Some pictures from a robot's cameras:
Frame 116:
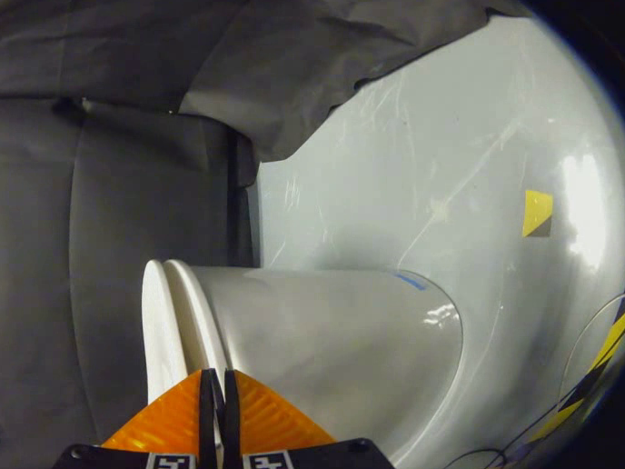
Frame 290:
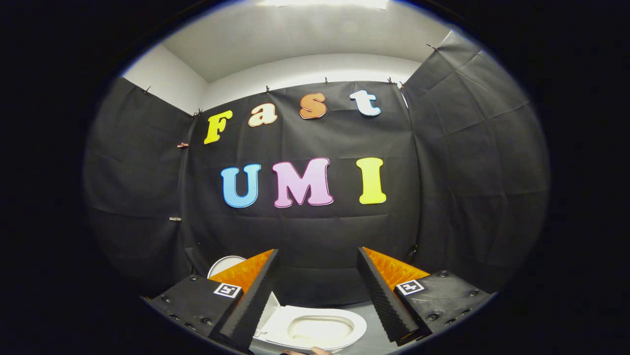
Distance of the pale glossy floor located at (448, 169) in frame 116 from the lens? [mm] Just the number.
362
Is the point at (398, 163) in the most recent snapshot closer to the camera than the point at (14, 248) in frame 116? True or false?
false
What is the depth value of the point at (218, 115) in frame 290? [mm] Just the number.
1172
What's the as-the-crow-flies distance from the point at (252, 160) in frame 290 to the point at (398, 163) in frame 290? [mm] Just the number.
919
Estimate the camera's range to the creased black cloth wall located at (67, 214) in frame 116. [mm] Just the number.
480
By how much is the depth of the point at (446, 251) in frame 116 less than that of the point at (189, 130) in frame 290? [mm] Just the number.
846
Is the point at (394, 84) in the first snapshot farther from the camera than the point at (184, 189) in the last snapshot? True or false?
false
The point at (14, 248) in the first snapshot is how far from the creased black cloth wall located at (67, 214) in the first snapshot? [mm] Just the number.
157
